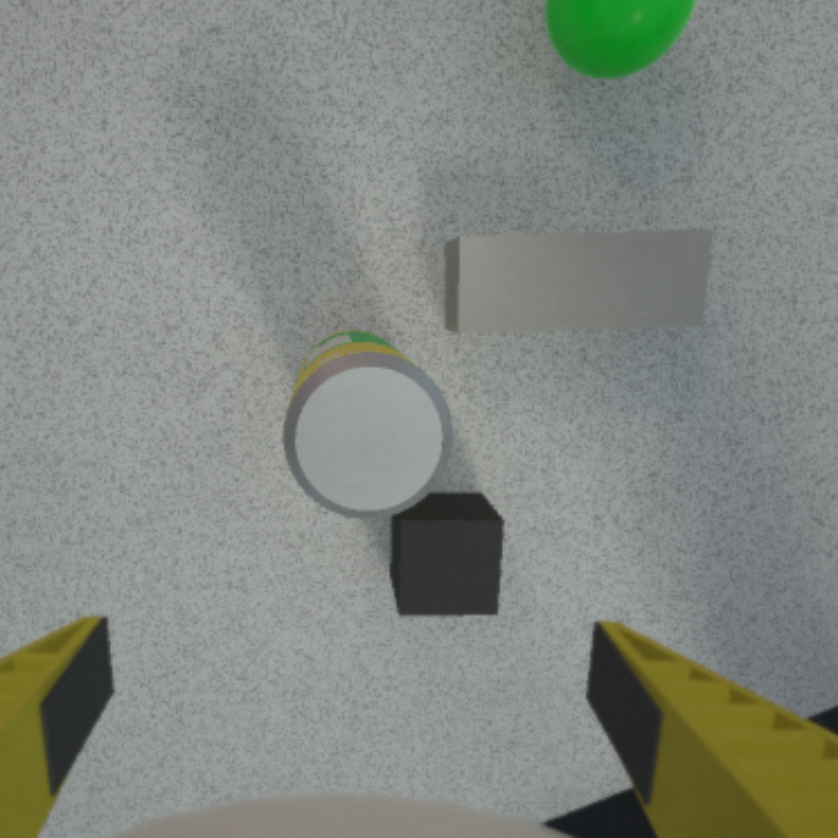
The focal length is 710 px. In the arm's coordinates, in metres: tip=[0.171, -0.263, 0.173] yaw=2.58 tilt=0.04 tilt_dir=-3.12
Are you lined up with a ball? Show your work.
Ball: pixel (620, 1)
Where the gripper would land: (337, 491)
Gap right in the picture ≈ 0.106 m
Gap up in the picture ≈ 0.162 m
Picture right, in the arm's axes = (cos(yaw), sin(yaw)) = (cos(2.58), sin(2.58)) = (-0.846, 0.533)
Picture up, in the arm's axes = (-sin(yaw), cos(yaw)) = (-0.533, -0.846)
Move = gap right × picture right + gap up × picture up = 0.106 × (-0.846, 0.533) + 0.162 × (-0.533, -0.846) = (-0.176, -0.081) m
Target = tip + move = (0.171, -0.263) + (-0.176, -0.081) = (-0.005, -0.344) m
Length of the move = √((-0.176)² + (-0.081)²) = 0.194 m
Lined up (within 0.02 m)? 0.194 ≥ 0.02, so no
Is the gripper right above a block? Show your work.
Block: pixel (447, 555)
Where the gripper would land: (337, 491)
Gap right in the picture ≈ 0.051 m
Gap up in the picture ≈ -0.055 m
Picture right, in the arm's axes = (cos(yaw), sin(yaw)) = (cos(2.58), sin(2.58)) = (-0.846, 0.533)
Picture up, in the arm's axes = (-sin(yaw), cos(yaw)) = (-0.533, -0.846)
Move = gap right × picture right + gap up × picture up = 0.051 × (-0.846, 0.533) + (-0.055) × (-0.533, -0.846) = (-0.014, 0.074) m
Target = tip + move = (0.171, -0.263) + (-0.014, 0.074) = (0.157, -0.189) m
Length of the move = √((-0.014)² + 0.074²) = 0.075 m
Lined up (within 0.02 m)? 0.075 ≥ 0.02, so no
